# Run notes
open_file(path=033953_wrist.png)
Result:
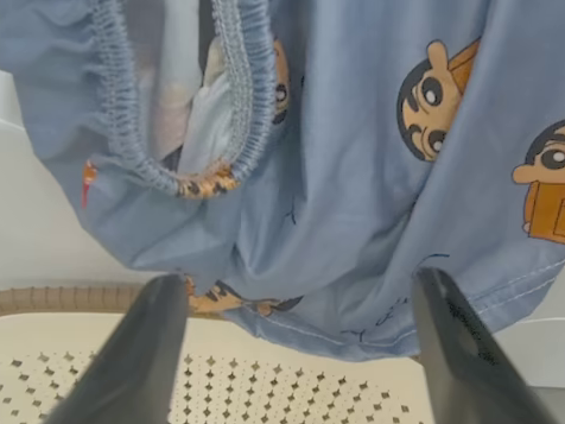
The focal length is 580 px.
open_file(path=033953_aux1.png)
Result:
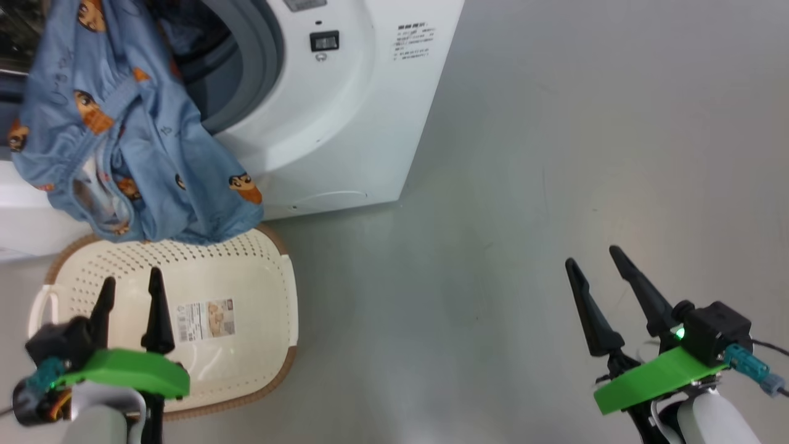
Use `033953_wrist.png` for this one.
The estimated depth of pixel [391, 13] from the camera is 6.4 inches.
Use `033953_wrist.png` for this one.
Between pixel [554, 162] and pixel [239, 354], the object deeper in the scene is pixel [239, 354].
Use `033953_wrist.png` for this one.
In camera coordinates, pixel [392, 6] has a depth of 6.4 inches.
